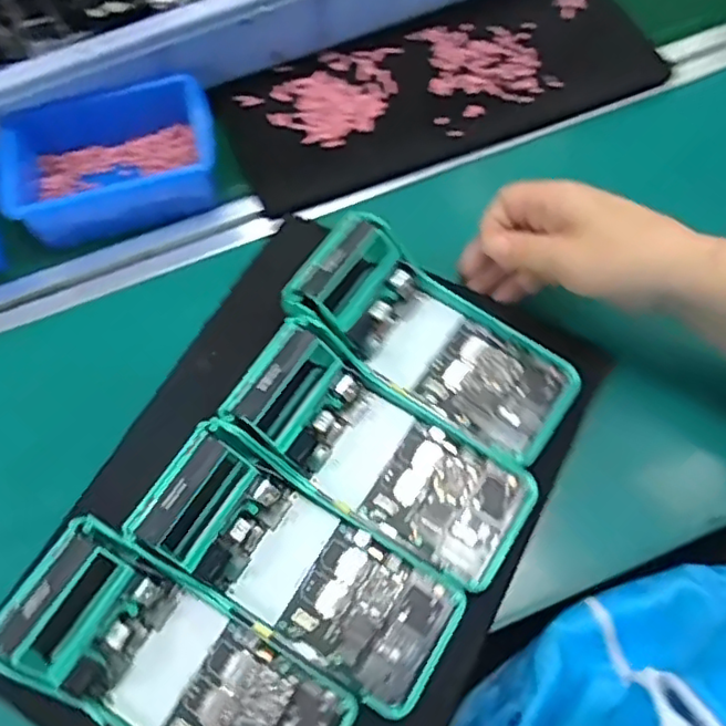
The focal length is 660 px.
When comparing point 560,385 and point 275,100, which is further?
point 275,100

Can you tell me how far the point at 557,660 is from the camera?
362 millimetres

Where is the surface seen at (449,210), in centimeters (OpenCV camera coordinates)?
(6.7, -11.8, 51.4)

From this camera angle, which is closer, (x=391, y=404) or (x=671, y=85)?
(x=391, y=404)

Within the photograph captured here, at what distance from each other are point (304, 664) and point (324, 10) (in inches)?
18.26

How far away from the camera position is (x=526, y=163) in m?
0.512

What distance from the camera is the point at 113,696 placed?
1.117 feet

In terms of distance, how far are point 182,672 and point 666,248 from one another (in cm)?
33.8

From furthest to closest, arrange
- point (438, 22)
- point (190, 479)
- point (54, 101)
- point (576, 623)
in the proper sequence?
point (438, 22) > point (54, 101) > point (576, 623) > point (190, 479)

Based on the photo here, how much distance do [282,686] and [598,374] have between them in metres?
0.268

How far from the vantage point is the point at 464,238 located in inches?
20.46

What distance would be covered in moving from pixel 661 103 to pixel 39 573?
0.546 meters

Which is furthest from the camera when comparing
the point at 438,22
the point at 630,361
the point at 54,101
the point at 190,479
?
the point at 438,22

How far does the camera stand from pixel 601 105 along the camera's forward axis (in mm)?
521

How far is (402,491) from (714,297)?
0.196 metres

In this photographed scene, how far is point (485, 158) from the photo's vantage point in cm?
50.7

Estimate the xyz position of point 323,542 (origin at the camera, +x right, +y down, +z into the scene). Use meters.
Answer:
(-0.022, 0.101, 0.370)

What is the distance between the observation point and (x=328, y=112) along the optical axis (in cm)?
51.1

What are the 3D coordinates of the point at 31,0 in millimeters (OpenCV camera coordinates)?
(-246, -269, 491)

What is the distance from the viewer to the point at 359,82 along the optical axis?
1.739ft

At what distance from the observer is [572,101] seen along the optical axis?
51.9 centimetres

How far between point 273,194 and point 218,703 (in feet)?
1.117
